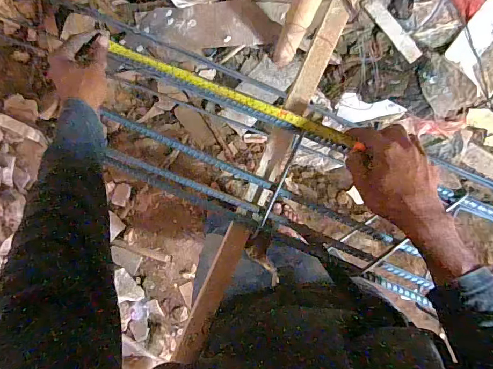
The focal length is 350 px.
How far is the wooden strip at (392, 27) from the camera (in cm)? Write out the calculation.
Edges: (367, 0), (417, 60)
True span ~ 27.4 cm
Span in pixels = sqrt((417 - 367)**2 + (60 - 0)**2) = 78 px
Distance from the camera = focal length * true span / span in pixels = 350 * 27.4 / 78 = 122.9 cm
